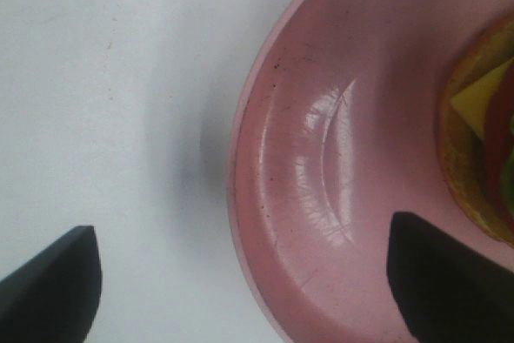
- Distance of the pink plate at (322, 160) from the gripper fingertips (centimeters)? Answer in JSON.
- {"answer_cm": 7.8}
